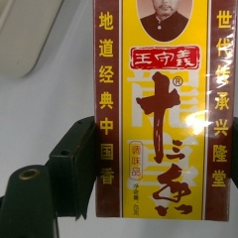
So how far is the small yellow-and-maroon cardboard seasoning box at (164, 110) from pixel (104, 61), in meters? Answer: 0.029 meters
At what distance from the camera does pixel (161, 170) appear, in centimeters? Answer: 8.2 centimeters
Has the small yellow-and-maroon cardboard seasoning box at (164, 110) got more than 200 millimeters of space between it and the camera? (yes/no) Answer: No
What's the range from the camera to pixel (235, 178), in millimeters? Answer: 79 millimeters
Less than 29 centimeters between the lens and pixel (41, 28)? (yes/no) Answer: Yes
